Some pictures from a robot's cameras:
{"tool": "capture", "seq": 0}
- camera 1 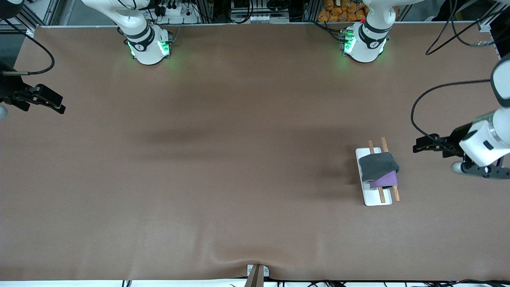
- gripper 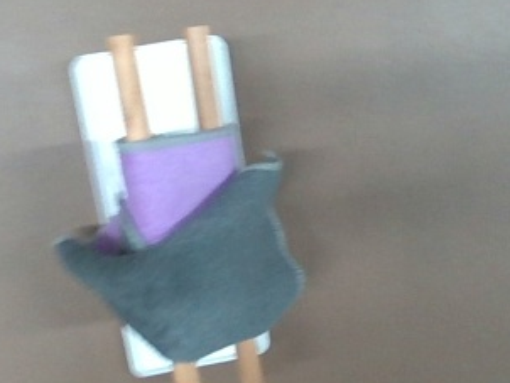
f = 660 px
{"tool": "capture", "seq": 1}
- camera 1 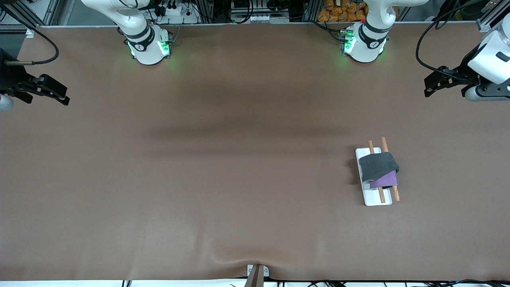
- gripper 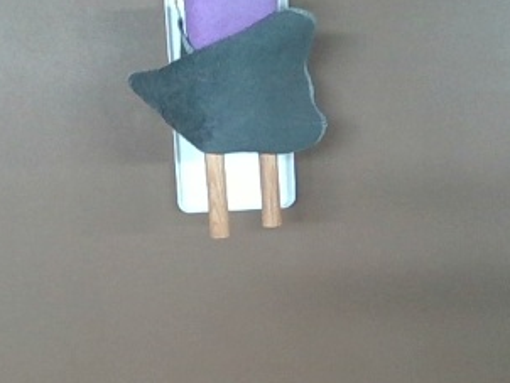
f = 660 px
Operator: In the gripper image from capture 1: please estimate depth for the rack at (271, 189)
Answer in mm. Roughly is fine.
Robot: 500
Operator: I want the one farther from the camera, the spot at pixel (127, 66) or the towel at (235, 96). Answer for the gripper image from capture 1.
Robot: spot at pixel (127, 66)
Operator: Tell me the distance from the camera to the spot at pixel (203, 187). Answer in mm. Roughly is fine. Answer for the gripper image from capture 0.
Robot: 362
